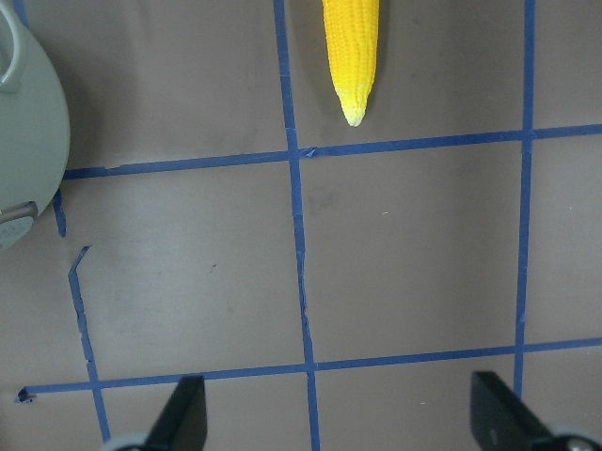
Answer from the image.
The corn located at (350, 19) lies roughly 0.313 m from the fingertips.
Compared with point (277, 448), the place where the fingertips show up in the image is higher.
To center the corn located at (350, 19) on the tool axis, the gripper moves 0.027 m to the right and 0.213 m up.
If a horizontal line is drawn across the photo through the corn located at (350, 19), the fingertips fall below it.
